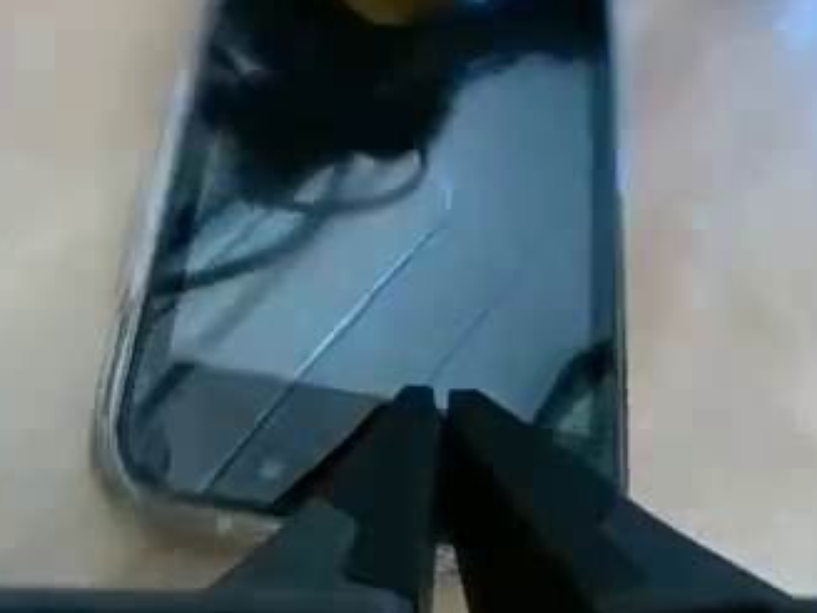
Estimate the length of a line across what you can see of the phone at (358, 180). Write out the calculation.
True size ≈ 9.3 cm
Endpoints: (155, 180), (616, 180)
Size in pixels = 616 - 155 = 461 px
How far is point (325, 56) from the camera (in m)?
0.16
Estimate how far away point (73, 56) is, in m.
0.15
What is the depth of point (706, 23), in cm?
20.1
